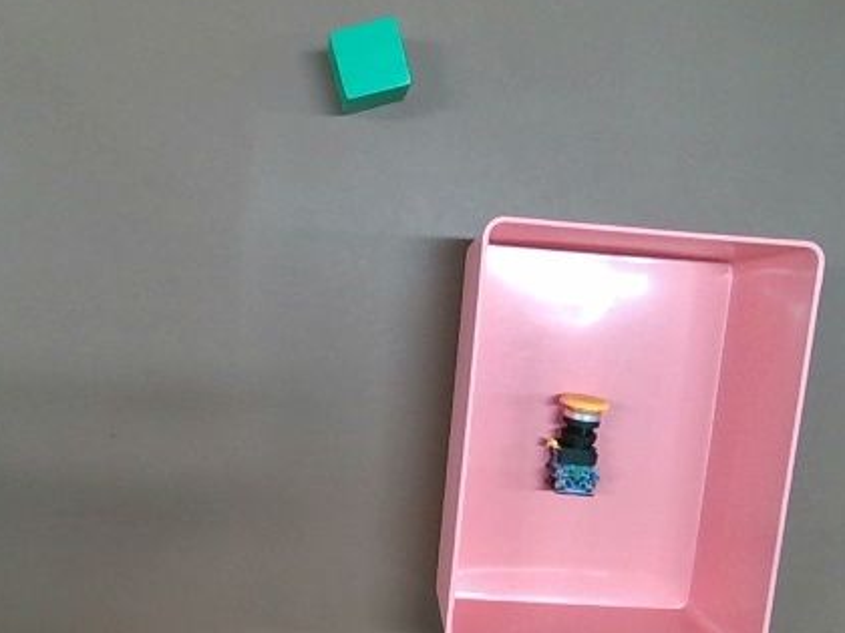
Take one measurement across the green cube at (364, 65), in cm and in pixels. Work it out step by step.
Real span ≈ 5.2 cm
Endpoints: (335, 73), (405, 55)
Apparent span = √((405 - 335)² + (73 - 55)²) = 72 px
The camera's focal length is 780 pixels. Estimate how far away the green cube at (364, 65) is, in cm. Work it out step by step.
Distance from the camera = focal length × real span / apparent span = 780 × 5.2 / 72 = 56.3 cm
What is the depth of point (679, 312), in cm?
64.1
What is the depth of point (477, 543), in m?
0.662
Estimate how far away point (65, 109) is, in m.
0.599
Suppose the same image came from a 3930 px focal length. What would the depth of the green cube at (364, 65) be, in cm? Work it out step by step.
Distance from the camera = focal length × real span / apparent span = 3930 × 5.2 / 72 = 283.8 cm
